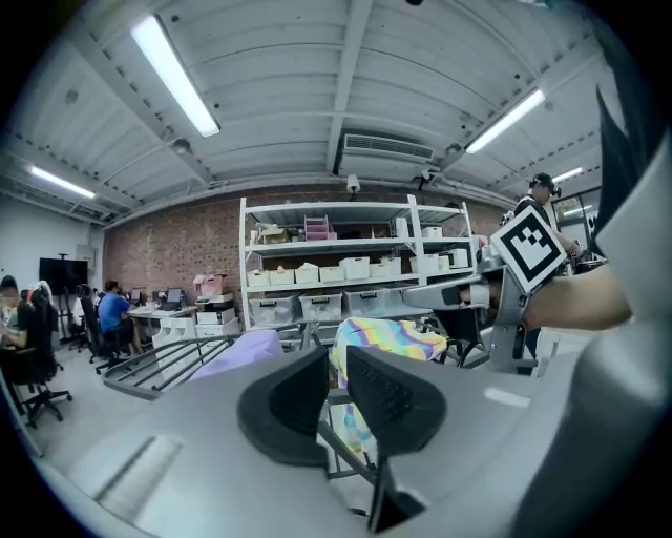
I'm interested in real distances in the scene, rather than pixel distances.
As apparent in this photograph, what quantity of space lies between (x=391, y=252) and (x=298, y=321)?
5.380 feet

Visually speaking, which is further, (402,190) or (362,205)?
(402,190)

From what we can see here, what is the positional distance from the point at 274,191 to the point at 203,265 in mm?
1576

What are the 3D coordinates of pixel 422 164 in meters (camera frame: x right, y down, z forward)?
(1.310, -1.567, 1.947)

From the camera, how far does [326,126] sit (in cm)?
155.5

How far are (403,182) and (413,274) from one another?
1.676 m

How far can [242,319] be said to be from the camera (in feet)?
6.702

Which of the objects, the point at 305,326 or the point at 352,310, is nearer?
the point at 305,326

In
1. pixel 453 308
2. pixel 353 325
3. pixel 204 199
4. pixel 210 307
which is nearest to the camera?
pixel 453 308

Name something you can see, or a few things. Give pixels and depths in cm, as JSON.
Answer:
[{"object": "purple cloth", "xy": [236, 352], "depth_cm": 35.4}, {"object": "rainbow-striped cloth", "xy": [383, 336], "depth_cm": 45.6}]

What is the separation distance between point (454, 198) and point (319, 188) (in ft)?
8.942

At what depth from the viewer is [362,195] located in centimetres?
238.1

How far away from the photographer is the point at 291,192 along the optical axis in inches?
88.33

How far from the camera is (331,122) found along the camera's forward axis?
149.1 cm

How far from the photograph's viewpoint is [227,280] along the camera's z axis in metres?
2.054

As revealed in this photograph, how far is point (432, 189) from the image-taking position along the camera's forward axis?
250.9cm

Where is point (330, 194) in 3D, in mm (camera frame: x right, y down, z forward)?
(-77, -1148, 2325)

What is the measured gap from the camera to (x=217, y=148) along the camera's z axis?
1.545 meters
